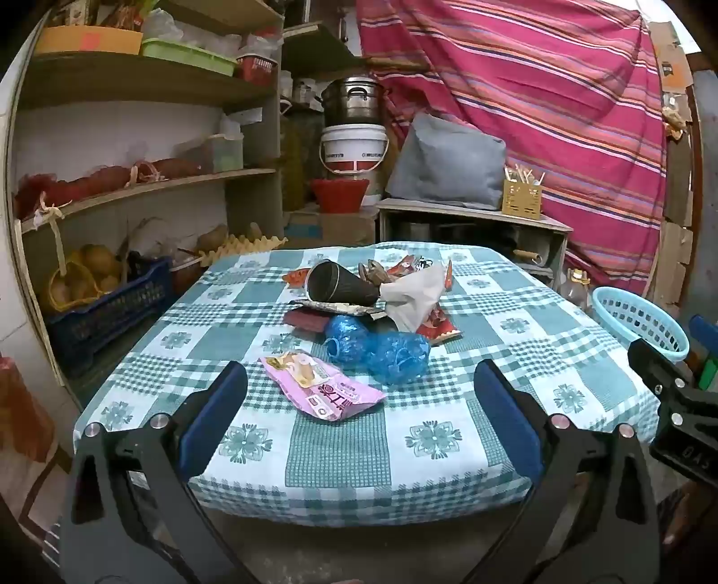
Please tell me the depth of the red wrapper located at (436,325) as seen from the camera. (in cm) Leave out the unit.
35.1

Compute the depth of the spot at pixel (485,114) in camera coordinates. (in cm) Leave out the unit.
103.3

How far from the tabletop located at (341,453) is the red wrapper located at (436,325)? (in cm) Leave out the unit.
21.3

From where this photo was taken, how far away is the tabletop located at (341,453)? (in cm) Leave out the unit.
19.1

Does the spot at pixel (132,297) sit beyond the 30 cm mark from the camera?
Yes.

